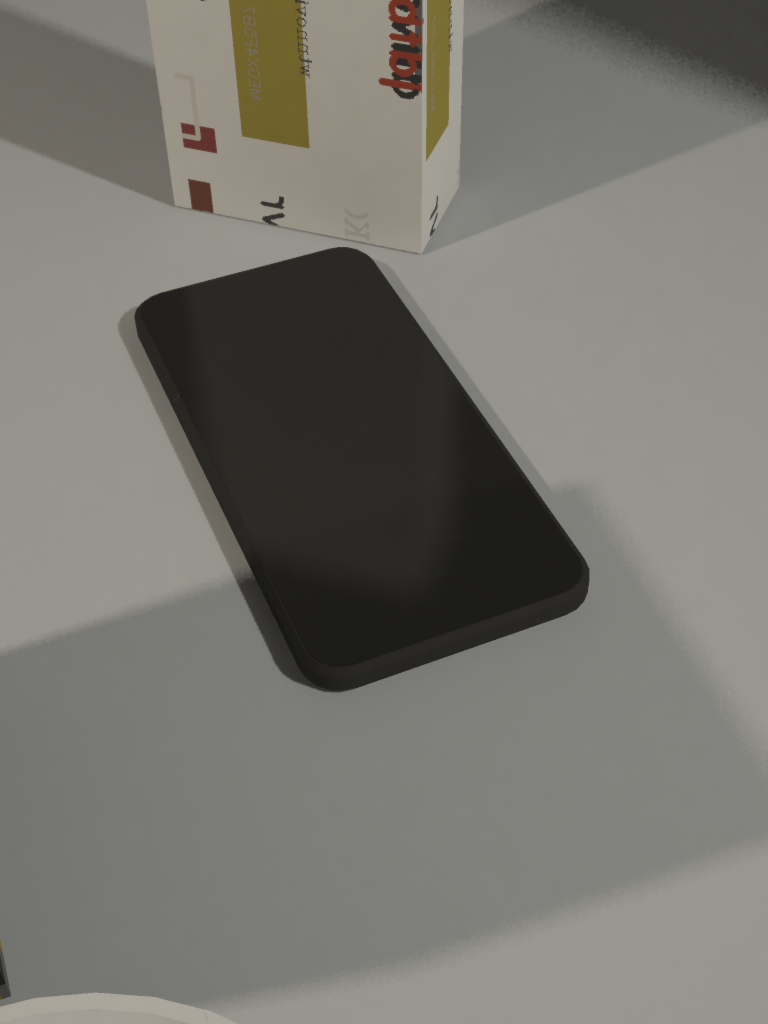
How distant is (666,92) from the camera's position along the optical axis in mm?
520

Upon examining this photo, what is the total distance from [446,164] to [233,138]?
67 mm

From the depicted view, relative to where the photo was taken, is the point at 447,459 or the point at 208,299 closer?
the point at 447,459

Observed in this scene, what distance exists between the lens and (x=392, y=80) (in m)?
0.414

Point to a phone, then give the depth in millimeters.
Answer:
(355, 469), 376 millimeters

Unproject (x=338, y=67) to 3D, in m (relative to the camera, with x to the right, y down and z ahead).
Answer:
(-0.013, -0.128, 0.417)

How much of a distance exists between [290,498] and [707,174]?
206mm

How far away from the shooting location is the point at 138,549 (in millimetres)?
369

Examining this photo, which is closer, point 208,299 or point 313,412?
point 313,412

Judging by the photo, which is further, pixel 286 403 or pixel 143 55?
pixel 143 55

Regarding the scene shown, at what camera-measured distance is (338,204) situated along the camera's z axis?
0.451m

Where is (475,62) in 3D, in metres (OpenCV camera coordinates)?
(0.034, -0.167, 0.537)

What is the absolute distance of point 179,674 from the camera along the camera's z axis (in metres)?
0.341

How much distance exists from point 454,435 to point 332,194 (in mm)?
107

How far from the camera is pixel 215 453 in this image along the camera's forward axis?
381 mm

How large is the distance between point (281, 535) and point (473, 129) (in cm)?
20.9

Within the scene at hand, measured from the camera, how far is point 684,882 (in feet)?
0.987

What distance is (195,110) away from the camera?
0.445 m
